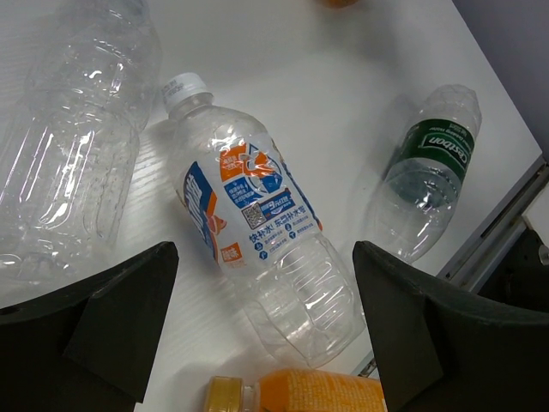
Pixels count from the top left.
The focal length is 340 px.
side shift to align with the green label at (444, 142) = right by 15.3 centimeters
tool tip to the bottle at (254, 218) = 3.9 centimeters
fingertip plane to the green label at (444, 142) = 14.7 centimeters
